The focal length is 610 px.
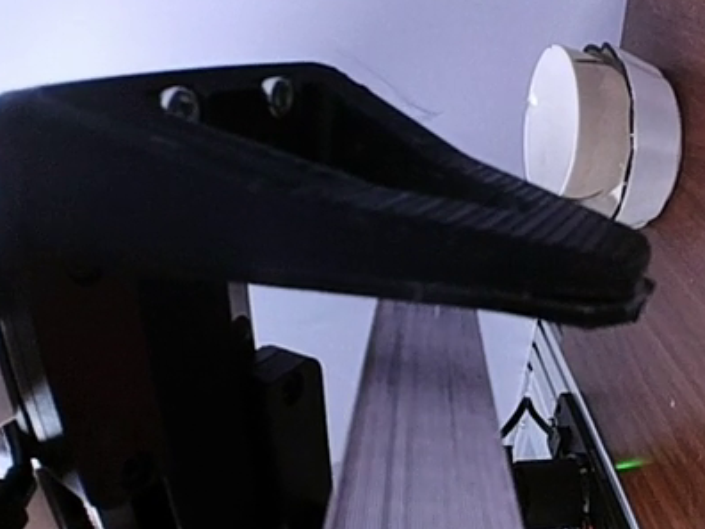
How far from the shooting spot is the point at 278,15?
0.490 meters

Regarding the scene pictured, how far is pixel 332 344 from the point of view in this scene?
642mm

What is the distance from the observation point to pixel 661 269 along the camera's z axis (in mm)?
372

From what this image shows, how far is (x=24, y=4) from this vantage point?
48.0cm

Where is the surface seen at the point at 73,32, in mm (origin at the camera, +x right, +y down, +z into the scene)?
(-263, -213, 496)

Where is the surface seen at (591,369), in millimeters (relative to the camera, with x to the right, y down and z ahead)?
(206, 91, 488)

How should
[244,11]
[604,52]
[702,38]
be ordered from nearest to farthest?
[702,38], [604,52], [244,11]

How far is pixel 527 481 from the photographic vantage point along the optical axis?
0.453 meters

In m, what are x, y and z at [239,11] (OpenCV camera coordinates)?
(-0.101, -0.218, 0.488)

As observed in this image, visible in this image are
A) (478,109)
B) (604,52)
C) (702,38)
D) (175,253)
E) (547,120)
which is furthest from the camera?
(478,109)

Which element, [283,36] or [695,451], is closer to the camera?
[695,451]

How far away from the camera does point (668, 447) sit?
1.143 ft

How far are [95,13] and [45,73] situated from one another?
0.081m

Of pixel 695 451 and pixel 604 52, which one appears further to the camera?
pixel 604 52

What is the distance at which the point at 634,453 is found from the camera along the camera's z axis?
0.395m

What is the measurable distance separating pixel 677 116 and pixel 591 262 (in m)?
0.322

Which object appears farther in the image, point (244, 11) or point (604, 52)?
point (244, 11)

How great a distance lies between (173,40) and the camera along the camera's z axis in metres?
0.501

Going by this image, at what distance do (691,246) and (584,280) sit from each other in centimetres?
30.8

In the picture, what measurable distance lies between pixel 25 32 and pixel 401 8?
35.5 centimetres

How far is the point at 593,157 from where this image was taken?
1.137ft

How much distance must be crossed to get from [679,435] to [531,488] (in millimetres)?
148

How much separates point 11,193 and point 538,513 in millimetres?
463
